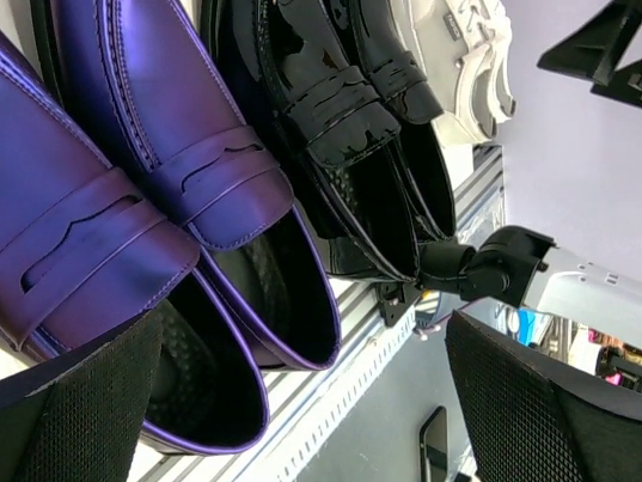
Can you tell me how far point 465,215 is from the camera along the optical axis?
716 mm

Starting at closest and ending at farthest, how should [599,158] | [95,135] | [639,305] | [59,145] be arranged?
[59,145], [95,135], [639,305], [599,158]

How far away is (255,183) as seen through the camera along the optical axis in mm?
257

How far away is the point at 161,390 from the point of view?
281 millimetres

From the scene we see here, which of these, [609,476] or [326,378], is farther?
[326,378]

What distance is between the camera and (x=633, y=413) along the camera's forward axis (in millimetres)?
66

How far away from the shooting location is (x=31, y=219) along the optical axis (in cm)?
18.9

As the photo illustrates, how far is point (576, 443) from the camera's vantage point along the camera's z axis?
73mm

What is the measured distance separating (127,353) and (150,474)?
0.879ft

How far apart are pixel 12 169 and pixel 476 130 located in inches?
17.91

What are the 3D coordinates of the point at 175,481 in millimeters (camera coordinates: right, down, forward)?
(-112, 184, 348)

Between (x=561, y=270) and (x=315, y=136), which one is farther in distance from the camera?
(x=561, y=270)

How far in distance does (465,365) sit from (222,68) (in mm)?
268

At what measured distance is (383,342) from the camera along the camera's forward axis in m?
0.569

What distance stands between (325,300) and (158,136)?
151 millimetres

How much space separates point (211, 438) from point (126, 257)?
0.412ft

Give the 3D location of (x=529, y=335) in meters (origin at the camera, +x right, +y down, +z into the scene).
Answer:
(0.424, 0.193, 0.954)

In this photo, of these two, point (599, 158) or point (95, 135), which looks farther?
point (599, 158)

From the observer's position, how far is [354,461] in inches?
21.51

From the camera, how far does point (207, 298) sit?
0.247 m

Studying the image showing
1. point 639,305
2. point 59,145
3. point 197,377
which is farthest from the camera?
point 639,305

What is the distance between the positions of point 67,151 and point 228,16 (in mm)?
160

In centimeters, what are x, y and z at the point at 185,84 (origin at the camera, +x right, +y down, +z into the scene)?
(-7.2, -8.3, 24.9)
